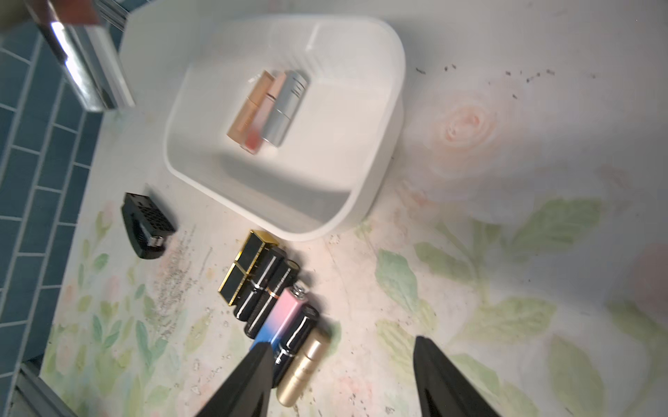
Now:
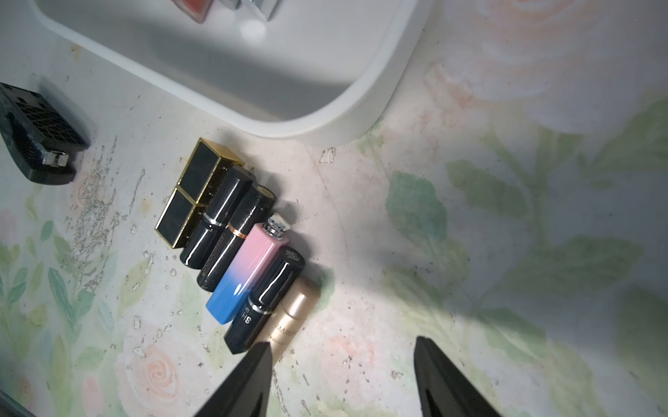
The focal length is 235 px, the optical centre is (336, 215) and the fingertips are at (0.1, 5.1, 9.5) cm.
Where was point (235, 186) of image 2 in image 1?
[272, 261]
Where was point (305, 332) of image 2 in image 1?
[320, 373]
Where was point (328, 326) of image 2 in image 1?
[337, 368]
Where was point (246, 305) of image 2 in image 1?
[277, 349]
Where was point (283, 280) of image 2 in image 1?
[303, 330]
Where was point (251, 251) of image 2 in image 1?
[281, 308]
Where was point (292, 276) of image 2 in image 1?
[310, 327]
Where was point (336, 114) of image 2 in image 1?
[340, 219]
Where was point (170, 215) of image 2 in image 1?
[229, 282]
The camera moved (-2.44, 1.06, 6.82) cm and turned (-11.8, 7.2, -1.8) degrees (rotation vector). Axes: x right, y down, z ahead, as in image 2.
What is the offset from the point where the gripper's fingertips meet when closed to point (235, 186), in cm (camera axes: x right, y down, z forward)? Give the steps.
Same point in image 1: (272, 261)
Lens distortion: small, but non-square pixels can throw off triangulation
Depth by eye ≈ 15.5 cm
Right of the camera = (x - centre x) · depth / focal length = (235 - 336) · 15.5 / 235 = -6.7 cm
Down from the camera = (y - centre y) · depth / focal length = (186 - 215) · 15.5 / 235 = -1.9 cm
From the fingertips = (right, down, depth) - fingertips = (-6.7, -1.9, 15.5) - (0.1, 5.1, 9.5) = (-6.8, -7.0, 6.0) cm
Would closing now pinch that exact spot? no
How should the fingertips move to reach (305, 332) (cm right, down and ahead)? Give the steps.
Same point in image 1: (320, 373)
Lens distortion: small, but non-square pixels can throw off triangulation
Depth by eye ≈ 16.3 cm
Right of the camera ≈ -2.2 cm
Down from the camera ≈ 7.5 cm
From the fingertips = (right, down, depth) - fingertips = (-2.2, 7.5, 16.3) - (0.1, 5.1, 9.5) = (-2.3, 2.4, 6.8) cm
Would closing now pinch that exact spot? no
